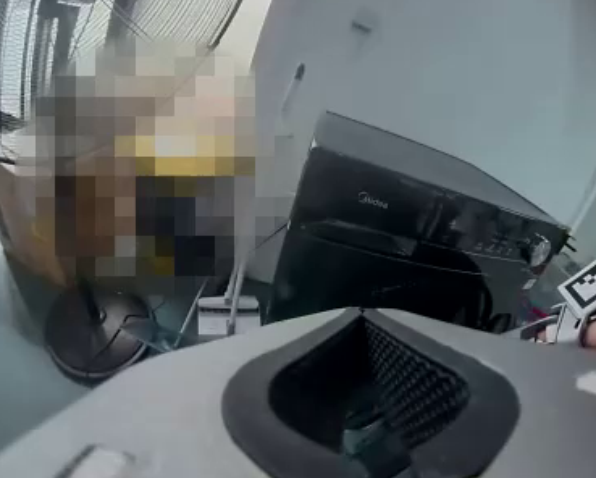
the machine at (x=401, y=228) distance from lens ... 34.9 cm
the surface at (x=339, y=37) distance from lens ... 74.0 cm
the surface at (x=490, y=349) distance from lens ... 6.5 cm
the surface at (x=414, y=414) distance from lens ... 7.6 cm
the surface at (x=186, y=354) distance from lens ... 8.5 cm
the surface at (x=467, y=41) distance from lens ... 65.2 cm
